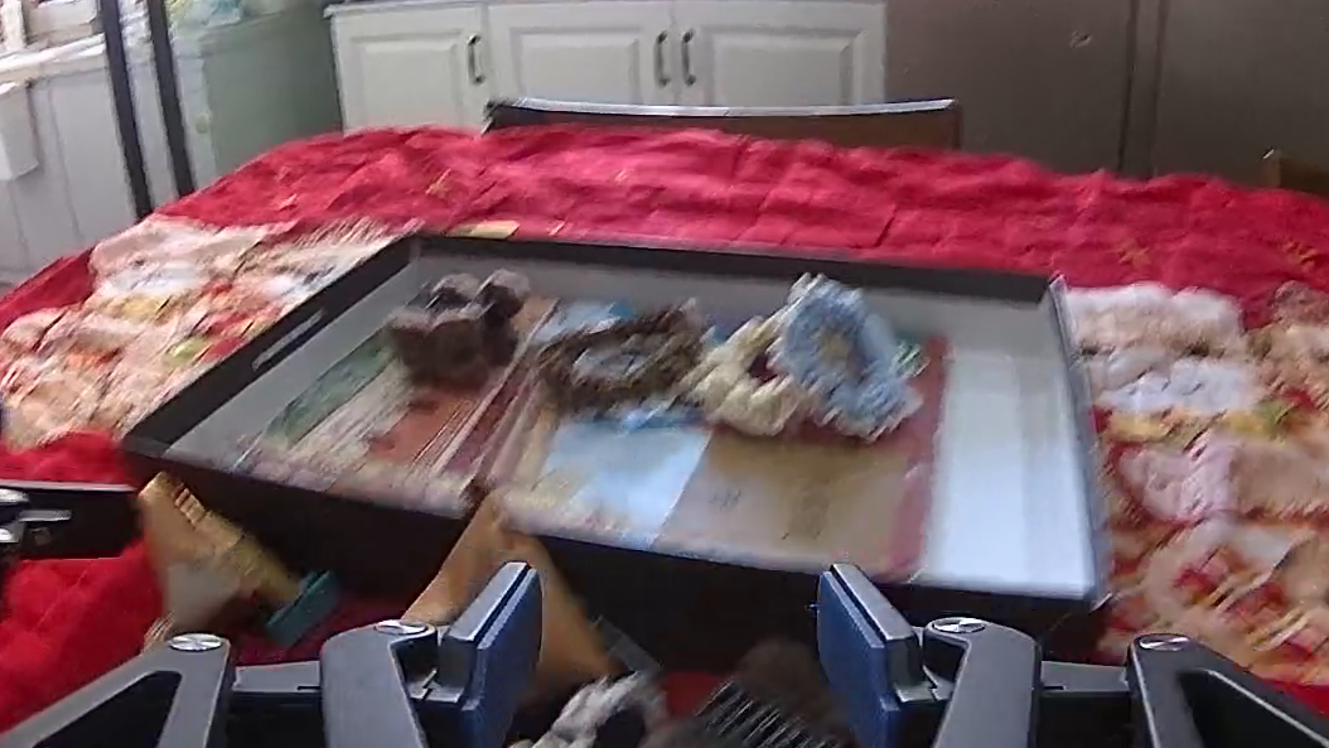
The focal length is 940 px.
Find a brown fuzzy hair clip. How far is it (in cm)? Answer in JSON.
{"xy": [454, 318], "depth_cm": 37.5}
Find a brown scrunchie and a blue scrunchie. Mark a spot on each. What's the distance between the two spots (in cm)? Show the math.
Brown scrunchie: at (619, 348), depth ≈ 38.3 cm
Blue scrunchie: at (839, 356), depth ≈ 34.9 cm
Offset in the image plane ≈ 8.4 cm
Depth offset = 38.3 − 34.9 = 3.4 cm
Total distance = √(offset in the image plane² + depth offset²) = √(8.4² + 3.4²) = 9.1 cm
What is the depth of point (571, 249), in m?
0.447
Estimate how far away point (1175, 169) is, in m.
1.311
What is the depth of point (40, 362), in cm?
43.8
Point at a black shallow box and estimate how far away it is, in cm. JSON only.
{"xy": [753, 583], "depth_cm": 22.7}
